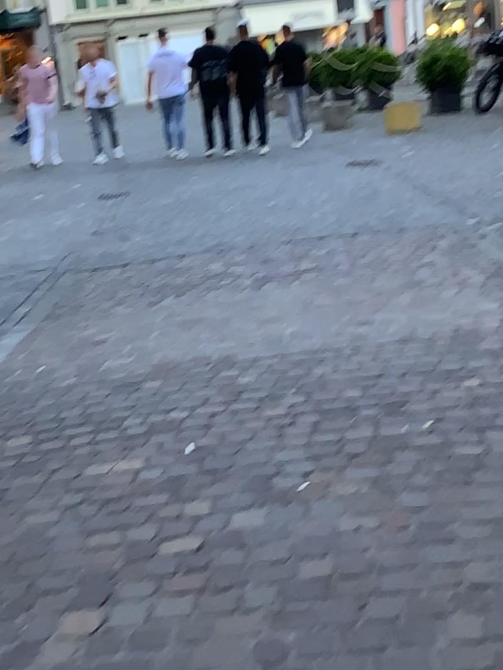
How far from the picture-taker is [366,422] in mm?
3554

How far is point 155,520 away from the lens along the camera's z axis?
9.77 feet

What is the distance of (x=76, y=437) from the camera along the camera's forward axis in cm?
378

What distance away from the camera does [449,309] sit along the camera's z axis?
4.90 metres

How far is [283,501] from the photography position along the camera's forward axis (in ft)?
9.84

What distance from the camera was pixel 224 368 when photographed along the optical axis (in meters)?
4.36

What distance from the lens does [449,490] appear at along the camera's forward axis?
2.94m

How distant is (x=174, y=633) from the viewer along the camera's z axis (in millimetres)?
2362

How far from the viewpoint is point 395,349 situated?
14.3ft
